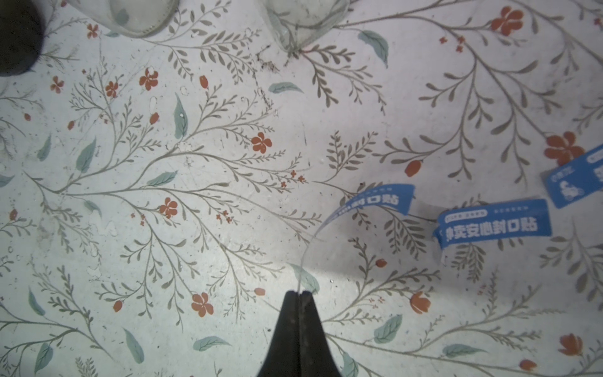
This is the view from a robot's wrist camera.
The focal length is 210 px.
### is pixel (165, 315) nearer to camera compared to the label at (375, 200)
no

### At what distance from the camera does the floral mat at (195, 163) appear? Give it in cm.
16.2 cm

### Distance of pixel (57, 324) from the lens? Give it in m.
0.188 m

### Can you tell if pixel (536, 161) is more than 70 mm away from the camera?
yes

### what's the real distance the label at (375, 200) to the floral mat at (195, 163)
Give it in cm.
13.4 cm

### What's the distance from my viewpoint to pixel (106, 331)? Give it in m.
0.179 m

